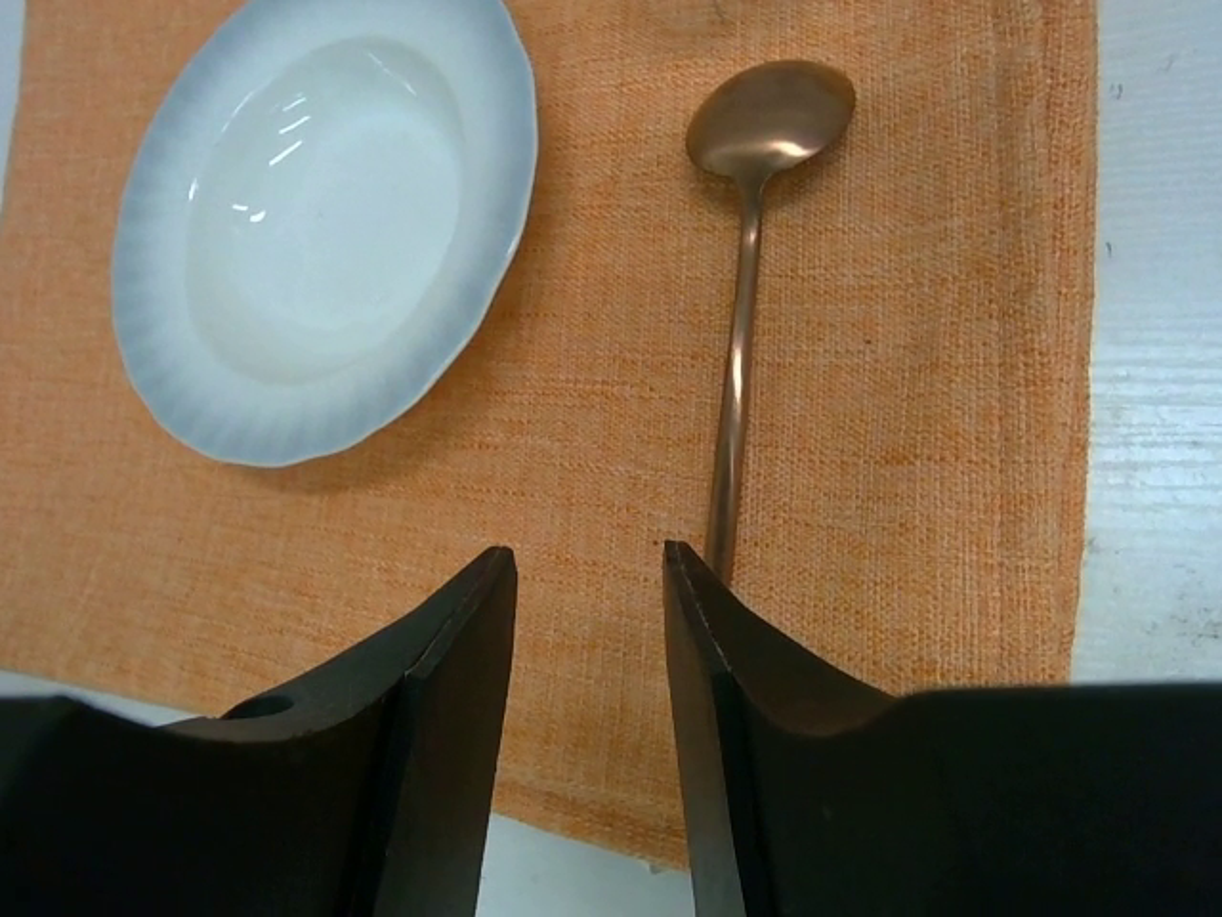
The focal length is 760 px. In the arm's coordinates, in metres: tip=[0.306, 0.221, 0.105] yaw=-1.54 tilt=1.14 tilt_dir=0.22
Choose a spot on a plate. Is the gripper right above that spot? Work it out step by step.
Plate: at (329, 191)
Going straight down, the gripper lands at: (696, 584)
Offset right in the picture ≈ -0.133 m
Offset up in the picture ≈ 0.150 m
Picture right, in the arm's axes = (cos(yaw), sin(yaw)) = (cos(-1.54), sin(-1.54)) = (0.031, -1.000)
Picture up, in the arm's axes = (-sin(yaw), cos(yaw)) = (1.000, 0.031)
Move = offset right × picture right + offset up × picture up = -0.133 × (0.031, -1.000) + 0.150 × (1.000, 0.031) = (0.146, 0.138) m
Goal = tip + move = (0.306, 0.221) + (0.146, 0.138) = (0.452, 0.359) m
Length of the move = √(0.146² + 0.138²) = 0.201 m
Lined up (within 0.02 m)? 0.201 ≥ 0.02, so no
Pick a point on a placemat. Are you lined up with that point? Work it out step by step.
Placemat: at (909, 533)
Going straight down, the gripper lands at: (696, 584)
Offset right in the picture ≈ 0.057 m
Offset up in the picture ≈ 0.009 m
Picture right, in the arm's axes = (cos(yaw), sin(yaw)) = (cos(-1.54), sin(-1.54)) = (0.031, -1.000)
Picture up, in the arm's axes = (-sin(yaw), cos(yaw)) = (1.000, 0.031)
Move = offset right × picture right + offset up × picture up = 0.057 × (0.031, -1.000) + 0.009 × (1.000, 0.031) = (0.011, -0.057) m
Goal = tip + move = (0.306, 0.221) + (0.011, -0.057) = (0.317, 0.164) m
Length of the move = √(0.011² + (-0.057)²) = 0.058 m
Lined up (within 0.02 m)? 0.058 ≥ 0.02, so no
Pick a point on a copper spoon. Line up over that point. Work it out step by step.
Copper spoon: at (774, 115)
Going straight down, the gripper lands at: (696, 584)
Offset right in the picture ≈ 0.034 m
Offset up in the picture ≈ 0.126 m
Picture right, in the arm's axes = (cos(yaw), sin(yaw)) = (cos(-1.54), sin(-1.54)) = (0.031, -1.000)
Picture up, in the arm's axes = (-sin(yaw), cos(yaw)) = (1.000, 0.031)
Move = offset right × picture right + offset up × picture up = 0.034 × (0.031, -1.000) + 0.126 × (1.000, 0.031) = (0.127, -0.030) m
Goal = tip + move = (0.306, 0.221) + (0.127, -0.030) = (0.433, 0.191) m
Length of the move = √(0.127² + (-0.030)²) = 0.130 m
Lined up already (within 0.02 m)? 0.130 ≥ 0.02, so no
